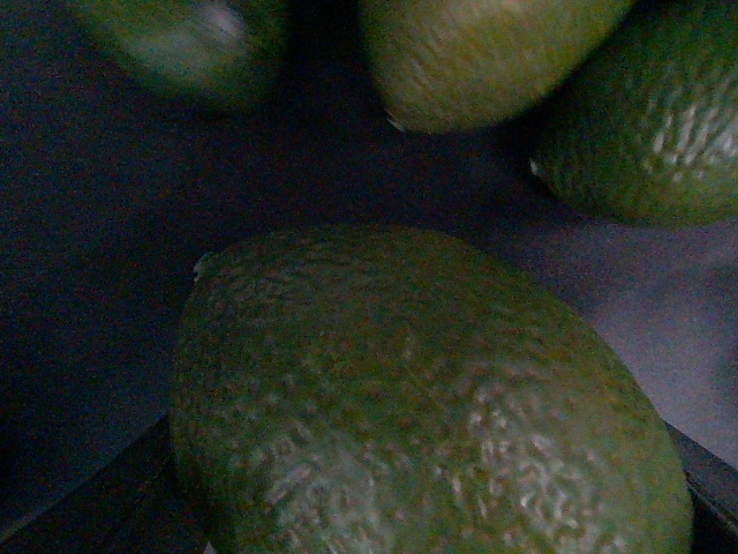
Suppose a person claims the green fruit at column 383, row 392 is closer to the lens than the avocado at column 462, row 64. Is that person right or wrong?
Right.

If someone denied that the avocado is nearer the camera than the green fruit at column 383, row 392, would they be right or wrong?
Right.

